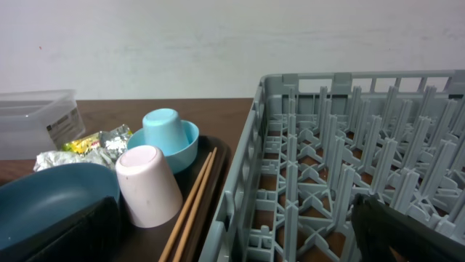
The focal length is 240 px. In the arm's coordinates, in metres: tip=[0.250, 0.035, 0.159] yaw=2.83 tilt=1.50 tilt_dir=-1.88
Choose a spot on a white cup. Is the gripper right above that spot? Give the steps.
White cup: at (149, 188)
Going straight down, the gripper lands: below the image
Error right in the image ≈ -0.106 m
Error up in the image ≈ 0.135 m
Image right, in the arm's axes = (cos(yaw), sin(yaw)) = (cos(2.83), sin(2.83)) = (-0.952, 0.307)
Image up, in the arm's axes = (-sin(yaw), cos(yaw)) = (-0.307, -0.952)
Move = error right · image right + error up · image up = -0.106 · (-0.952, 0.307) + 0.135 · (-0.307, -0.952) = (0.059, -0.161) m
Target = tip + move = (0.250, 0.035) + (0.059, -0.161) = (0.309, -0.126) m
Length of the move = √(0.059² + (-0.161)²) = 0.171 m
Lined up (within 0.02 m)? 0.171 ≥ 0.02, so no
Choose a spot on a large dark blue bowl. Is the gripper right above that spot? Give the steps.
Large dark blue bowl: at (42, 197)
Going straight down, the gripper lands: below the image
Error right in the image ≈ -0.288 m
Error up in the image ≈ 0.178 m
Image right, in the arm's axes = (cos(yaw), sin(yaw)) = (cos(2.83), sin(2.83)) = (-0.952, 0.307)
Image up, in the arm's axes = (-sin(yaw), cos(yaw)) = (-0.307, -0.952)
Move = error right · image right + error up · image up = -0.288 · (-0.952, 0.307) + 0.178 · (-0.307, -0.952) = (0.220, -0.258) m
Target = tip + move = (0.250, 0.035) + (0.220, -0.258) = (0.470, -0.223) m
Length of the move = √(0.220² + (-0.258)²) = 0.339 m
Lined up (within 0.02 m)? 0.339 ≥ 0.02, so no
